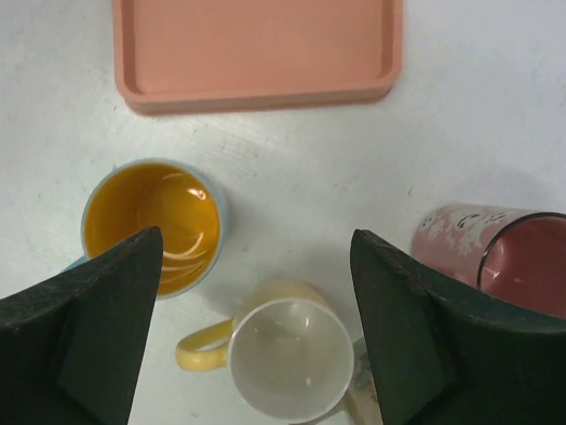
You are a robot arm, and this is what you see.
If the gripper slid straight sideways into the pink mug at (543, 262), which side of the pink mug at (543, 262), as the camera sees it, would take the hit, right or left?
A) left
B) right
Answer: A
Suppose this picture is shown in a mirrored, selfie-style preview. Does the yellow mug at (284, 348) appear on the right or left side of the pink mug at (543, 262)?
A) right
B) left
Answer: A
